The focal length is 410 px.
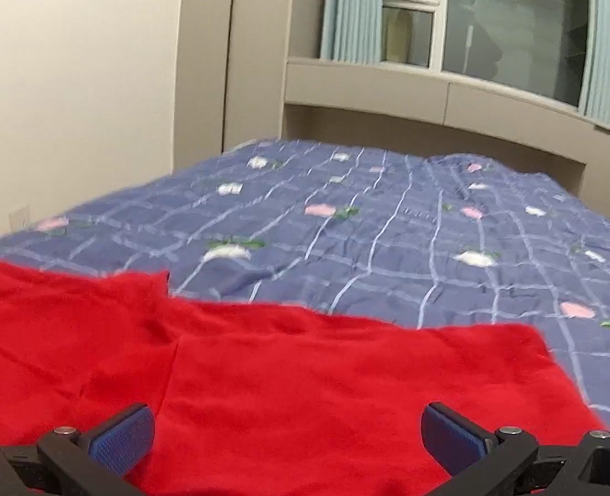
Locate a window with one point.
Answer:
[477,25]

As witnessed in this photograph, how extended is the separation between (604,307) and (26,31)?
153.2 cm

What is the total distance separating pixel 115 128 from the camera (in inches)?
59.07

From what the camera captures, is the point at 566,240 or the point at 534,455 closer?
the point at 534,455

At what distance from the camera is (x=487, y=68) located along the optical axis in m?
2.10

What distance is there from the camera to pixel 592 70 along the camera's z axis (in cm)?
164.7

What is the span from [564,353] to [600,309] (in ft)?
0.44

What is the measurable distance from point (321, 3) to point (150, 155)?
1.21 metres

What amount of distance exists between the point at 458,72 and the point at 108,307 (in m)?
2.40

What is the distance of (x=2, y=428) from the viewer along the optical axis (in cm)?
14.4

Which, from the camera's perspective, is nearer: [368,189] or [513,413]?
[513,413]

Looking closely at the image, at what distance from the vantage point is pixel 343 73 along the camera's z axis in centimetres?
163.9

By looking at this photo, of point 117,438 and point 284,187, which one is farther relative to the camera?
point 284,187

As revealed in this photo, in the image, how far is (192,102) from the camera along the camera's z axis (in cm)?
183.2

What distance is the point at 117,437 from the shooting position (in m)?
0.09

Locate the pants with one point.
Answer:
(283, 396)

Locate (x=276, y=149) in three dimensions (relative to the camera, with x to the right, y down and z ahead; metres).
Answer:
(-0.073, -0.263, 1.077)

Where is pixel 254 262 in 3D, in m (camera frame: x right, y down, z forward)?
(-0.046, 0.013, 0.380)

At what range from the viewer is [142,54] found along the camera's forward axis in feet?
5.08
